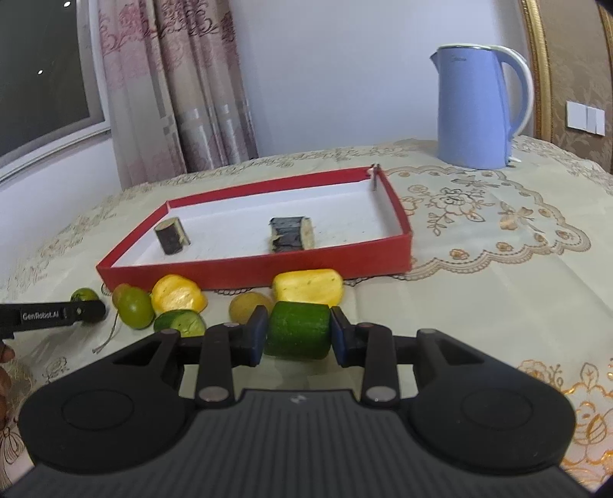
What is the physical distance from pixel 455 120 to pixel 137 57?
3.193 ft

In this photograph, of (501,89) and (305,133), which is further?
(305,133)

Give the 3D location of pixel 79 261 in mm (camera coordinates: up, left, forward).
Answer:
(-29, 350, 363)

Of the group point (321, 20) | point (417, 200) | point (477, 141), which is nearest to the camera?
point (417, 200)

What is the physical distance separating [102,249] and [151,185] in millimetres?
353

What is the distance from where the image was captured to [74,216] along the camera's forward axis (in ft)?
2.631

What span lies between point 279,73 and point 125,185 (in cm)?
82.9

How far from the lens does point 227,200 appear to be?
400 millimetres

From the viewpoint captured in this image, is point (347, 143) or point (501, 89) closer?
point (501, 89)

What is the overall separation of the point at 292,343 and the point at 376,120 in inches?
44.36

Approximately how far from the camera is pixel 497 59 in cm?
32.4

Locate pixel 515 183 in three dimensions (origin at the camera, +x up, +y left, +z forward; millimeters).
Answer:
(92, -339, 339)

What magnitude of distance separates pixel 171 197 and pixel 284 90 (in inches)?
35.31

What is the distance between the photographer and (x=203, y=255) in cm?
30.2

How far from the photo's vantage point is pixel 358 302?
0.671 feet

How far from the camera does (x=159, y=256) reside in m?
0.319

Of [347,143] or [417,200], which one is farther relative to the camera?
[347,143]

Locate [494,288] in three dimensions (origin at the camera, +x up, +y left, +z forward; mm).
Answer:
(-36, -154, 182)

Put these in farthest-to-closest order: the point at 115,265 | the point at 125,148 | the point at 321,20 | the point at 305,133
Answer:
the point at 305,133
the point at 321,20
the point at 125,148
the point at 115,265

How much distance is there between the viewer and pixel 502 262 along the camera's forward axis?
20.4cm

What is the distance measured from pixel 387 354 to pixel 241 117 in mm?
1382

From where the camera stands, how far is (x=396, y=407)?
0.053 m

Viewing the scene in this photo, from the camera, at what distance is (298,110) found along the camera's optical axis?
1.198 m
